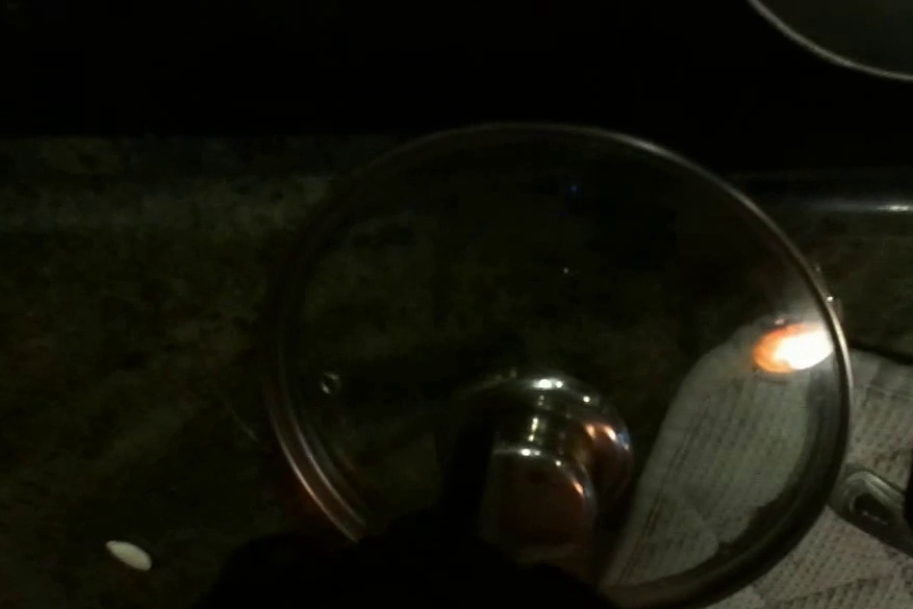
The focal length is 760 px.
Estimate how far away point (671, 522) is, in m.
0.265
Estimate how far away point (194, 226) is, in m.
0.241
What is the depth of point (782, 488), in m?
0.247
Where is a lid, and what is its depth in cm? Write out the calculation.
Pixel: (537, 284)
Opposite edges: (276, 281), (847, 430)
Span in the image = √((847 − 276)² + (430 − 281)²) = 590 px
Physical span ≈ 18.2 cm
Distance from the camera = focal length × physical span ÷ span in the image = 760 × 18.2 ÷ 590 = 23.4 cm
